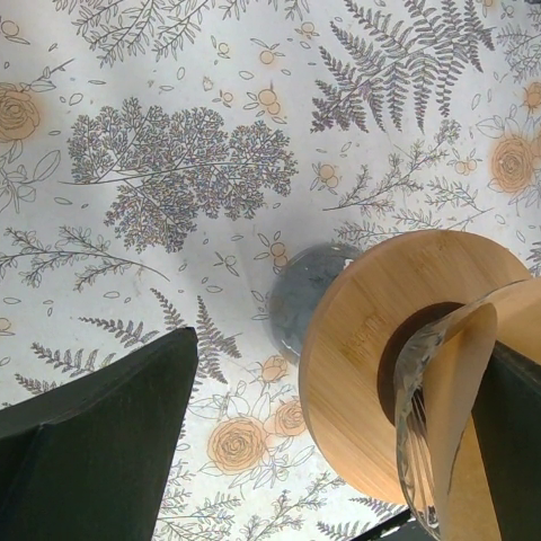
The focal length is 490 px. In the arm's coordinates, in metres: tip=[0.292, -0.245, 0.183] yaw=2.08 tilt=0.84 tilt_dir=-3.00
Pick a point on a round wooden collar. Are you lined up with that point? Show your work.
Round wooden collar: at (425, 271)
Where the gripper would land, going straight down: (233, 277)
Offset right in the picture ≈ 0.052 m
Offset up in the picture ≈ 0.016 m
Picture right, in the arm's axes = (cos(yaw), sin(yaw)) = (cos(2.08), sin(2.08)) = (-0.487, 0.873)
Picture up, in the arm's axes = (-sin(yaw), cos(yaw)) = (-0.873, -0.487)
Move = offset right × picture right + offset up × picture up = 0.052 × (-0.487, 0.873) + 0.016 × (-0.873, -0.487) = (-0.039, 0.038) m
Goal = tip + move = (0.292, -0.245) + (-0.039, 0.038) = (0.253, -0.207) m
Length of the move = √((-0.039)² + 0.038²) = 0.054 m
Lined up (within 0.02 m)? 0.054 ≥ 0.02, so no
